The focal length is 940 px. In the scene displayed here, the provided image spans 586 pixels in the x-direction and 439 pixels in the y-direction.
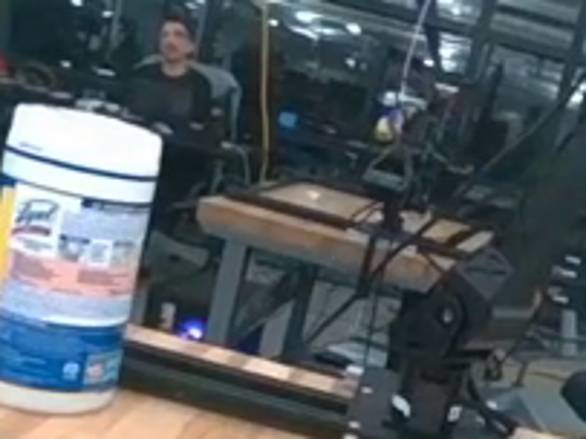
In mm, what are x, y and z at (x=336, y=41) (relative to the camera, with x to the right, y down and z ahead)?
(240, -907, 4964)

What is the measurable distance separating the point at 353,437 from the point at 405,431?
48 millimetres

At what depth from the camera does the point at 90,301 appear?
2.276ft

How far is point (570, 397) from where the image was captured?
258.6 cm

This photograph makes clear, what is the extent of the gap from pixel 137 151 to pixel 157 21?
444.2 cm

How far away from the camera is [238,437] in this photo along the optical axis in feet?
2.404

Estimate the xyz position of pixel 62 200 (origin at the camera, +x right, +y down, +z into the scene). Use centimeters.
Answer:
(-15.7, -1.1, 67.4)

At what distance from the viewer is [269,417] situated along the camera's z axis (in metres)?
0.781

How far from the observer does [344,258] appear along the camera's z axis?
206.0 centimetres

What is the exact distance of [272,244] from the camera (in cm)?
208.8

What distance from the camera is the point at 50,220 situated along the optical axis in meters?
0.675

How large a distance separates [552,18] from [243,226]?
3.053 metres

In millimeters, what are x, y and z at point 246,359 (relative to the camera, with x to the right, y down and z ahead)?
(-44, 142, 944)

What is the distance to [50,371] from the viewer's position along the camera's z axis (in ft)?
2.267

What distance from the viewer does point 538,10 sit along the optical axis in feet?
15.599
